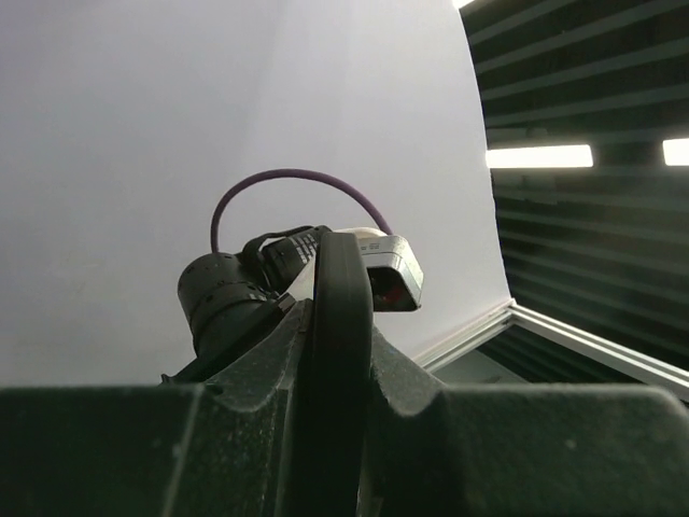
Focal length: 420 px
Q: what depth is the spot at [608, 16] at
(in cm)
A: 177.3cm
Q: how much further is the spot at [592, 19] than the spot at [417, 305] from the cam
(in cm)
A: 158.8cm
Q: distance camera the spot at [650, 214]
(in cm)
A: 209.4cm
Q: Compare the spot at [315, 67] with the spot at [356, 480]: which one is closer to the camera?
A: the spot at [356, 480]
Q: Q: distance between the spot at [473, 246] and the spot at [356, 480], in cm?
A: 85.1cm
